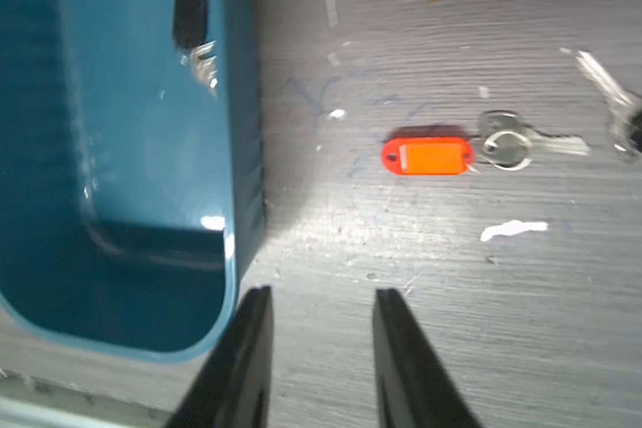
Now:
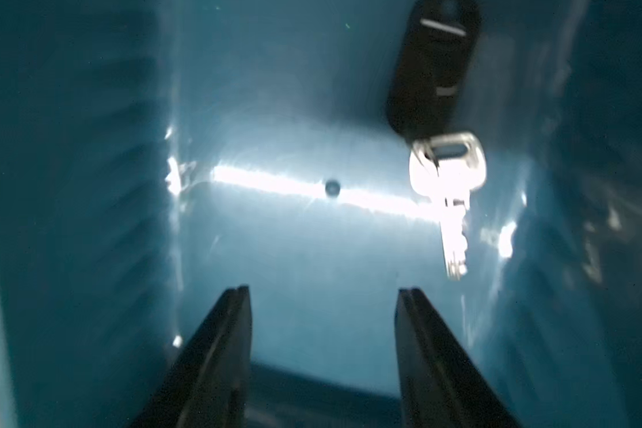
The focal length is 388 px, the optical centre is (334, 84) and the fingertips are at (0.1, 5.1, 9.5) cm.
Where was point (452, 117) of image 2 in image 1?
[207, 33]
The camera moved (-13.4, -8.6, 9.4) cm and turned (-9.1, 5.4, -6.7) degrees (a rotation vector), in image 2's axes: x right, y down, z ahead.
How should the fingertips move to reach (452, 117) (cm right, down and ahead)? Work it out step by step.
Same point in image 1: (207, 33)
Lens distortion: small
Corrected for the turn = (207, 33) rotated by (9.1, -5.4, 6.7) degrees = (170, -53)
Shift in x = 170 - 452 = -282 px
Pixels from centre = 170 - 334 = -164 px
Depth = (focal length * move right - pixels from centre * move ahead) / shift = (388 * (-13.4) - (-164) * 9.4) / (-282) = (-5199.2 - (-1541.6)) / (-282) = -3657.6 / (-282) = 13.0 cm
Right of the camera = (x - centre x) * depth / focal length = (452 - 334) * 13.0 / 388 = 4.0 cm
Down from the camera = (y - centre y) * depth / focal length = (117 - 84) * 13.0 / 388 = 1.1 cm
From the fingertips = (right, down, depth) - fingertips = (4.0, 1.1, 13.0) - (0.1, 5.1, 9.5) = (3.9, -4.0, 3.5) cm
Between the fingers? no
